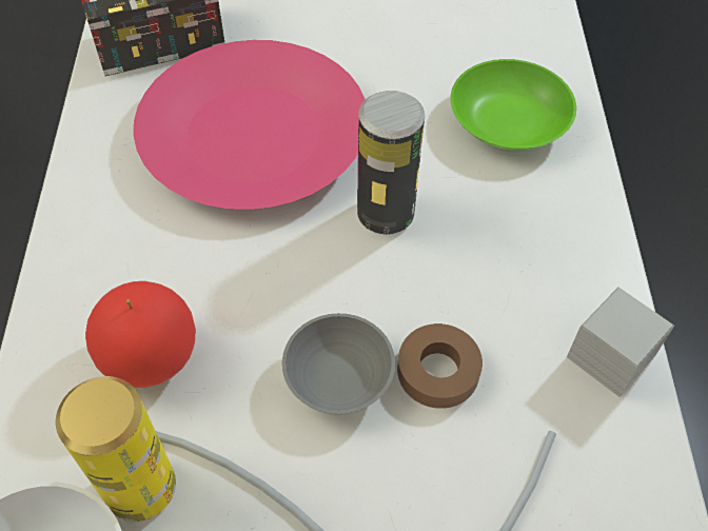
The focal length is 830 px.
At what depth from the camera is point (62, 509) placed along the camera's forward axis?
598 mm

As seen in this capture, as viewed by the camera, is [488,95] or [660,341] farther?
[488,95]

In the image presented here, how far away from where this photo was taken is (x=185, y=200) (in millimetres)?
782

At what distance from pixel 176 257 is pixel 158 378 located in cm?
14.4

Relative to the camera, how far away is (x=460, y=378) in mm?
657

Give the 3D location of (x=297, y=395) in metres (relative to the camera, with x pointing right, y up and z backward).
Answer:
(-0.043, -0.100, -0.638)

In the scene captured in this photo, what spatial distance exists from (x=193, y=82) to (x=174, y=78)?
19 millimetres

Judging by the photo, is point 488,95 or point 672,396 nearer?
point 672,396

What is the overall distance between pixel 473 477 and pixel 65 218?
43.3 centimetres

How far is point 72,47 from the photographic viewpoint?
6.975 ft

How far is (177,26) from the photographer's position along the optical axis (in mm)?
860

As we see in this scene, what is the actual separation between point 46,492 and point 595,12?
2022 millimetres

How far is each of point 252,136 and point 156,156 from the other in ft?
0.316

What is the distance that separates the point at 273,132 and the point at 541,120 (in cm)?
26.8

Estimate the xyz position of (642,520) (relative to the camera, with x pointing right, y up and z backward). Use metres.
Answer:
(0.211, -0.187, -0.613)

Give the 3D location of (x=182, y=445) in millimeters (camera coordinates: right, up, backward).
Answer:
(-131, -137, -637)

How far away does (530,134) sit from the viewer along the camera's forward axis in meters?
0.828

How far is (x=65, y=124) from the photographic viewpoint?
0.837 meters

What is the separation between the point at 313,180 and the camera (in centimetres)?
77.5

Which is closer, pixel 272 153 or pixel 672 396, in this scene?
pixel 672 396

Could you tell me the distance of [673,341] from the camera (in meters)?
1.648
